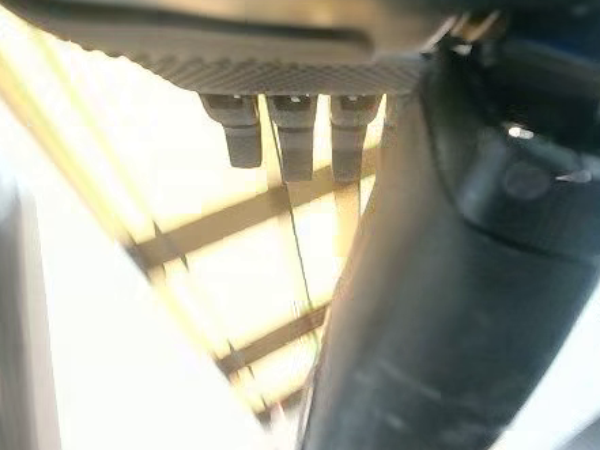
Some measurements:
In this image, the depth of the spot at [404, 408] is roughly 2.8 inches.
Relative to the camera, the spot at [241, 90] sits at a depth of 3.3 inches.
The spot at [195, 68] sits 2.8 inches from the camera.
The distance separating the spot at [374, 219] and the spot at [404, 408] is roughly 1.3 inches.
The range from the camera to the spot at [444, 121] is 2.1 inches.
